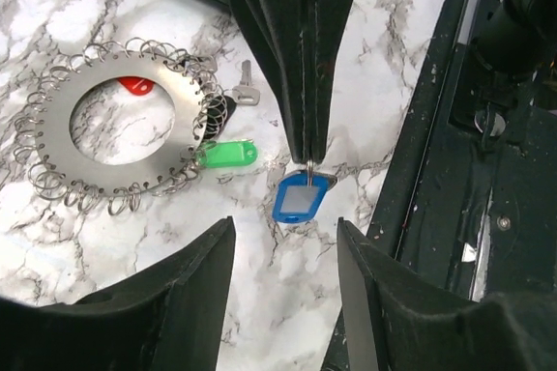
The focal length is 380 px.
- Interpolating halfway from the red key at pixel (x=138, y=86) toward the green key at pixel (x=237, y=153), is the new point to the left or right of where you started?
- right
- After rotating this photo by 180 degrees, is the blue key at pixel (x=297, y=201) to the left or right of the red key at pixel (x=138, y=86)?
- left
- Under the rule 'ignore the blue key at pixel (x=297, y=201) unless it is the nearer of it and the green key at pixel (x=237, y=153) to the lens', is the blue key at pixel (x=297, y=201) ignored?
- no
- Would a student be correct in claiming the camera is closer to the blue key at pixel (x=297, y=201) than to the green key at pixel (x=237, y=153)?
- yes
